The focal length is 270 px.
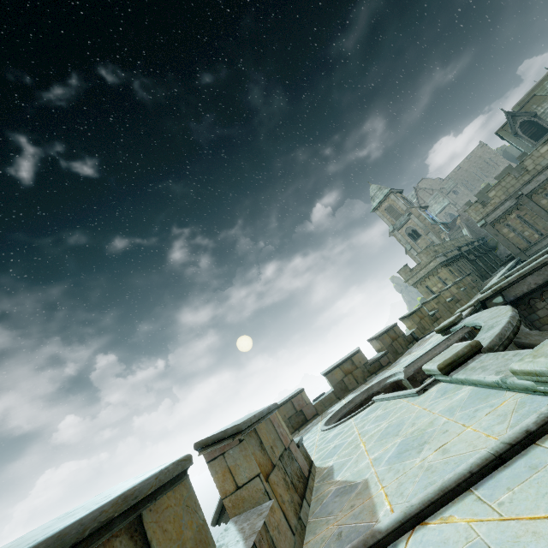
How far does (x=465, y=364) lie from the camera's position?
4.95 m

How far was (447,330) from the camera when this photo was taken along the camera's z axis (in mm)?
10734

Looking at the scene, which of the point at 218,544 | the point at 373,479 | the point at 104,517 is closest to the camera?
the point at 104,517

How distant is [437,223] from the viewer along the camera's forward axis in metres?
47.9

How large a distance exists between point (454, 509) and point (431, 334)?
46.5 feet

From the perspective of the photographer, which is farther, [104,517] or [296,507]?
[296,507]

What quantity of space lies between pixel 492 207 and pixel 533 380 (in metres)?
28.5

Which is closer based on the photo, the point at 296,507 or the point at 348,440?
the point at 296,507

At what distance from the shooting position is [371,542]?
2301 millimetres

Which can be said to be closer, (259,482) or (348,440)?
(259,482)

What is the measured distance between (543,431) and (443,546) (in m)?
1.28

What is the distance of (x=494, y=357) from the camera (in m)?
4.29

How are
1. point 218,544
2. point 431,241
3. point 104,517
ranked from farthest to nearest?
point 431,241
point 218,544
point 104,517

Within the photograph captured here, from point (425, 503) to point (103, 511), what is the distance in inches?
96.0

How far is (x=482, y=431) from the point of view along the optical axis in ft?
9.64

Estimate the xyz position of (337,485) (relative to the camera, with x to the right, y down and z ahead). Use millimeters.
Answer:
(950, 3157, 4082)

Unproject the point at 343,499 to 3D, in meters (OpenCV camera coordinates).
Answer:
(0.90, 2.93, 3.55)

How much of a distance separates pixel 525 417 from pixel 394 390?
8387 mm

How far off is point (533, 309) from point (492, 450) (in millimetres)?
13719

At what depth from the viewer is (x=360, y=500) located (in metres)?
3.27

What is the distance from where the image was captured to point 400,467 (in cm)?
337

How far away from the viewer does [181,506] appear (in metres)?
1.95

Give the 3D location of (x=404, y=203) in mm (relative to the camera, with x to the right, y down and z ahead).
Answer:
(24692, -13358, 51812)
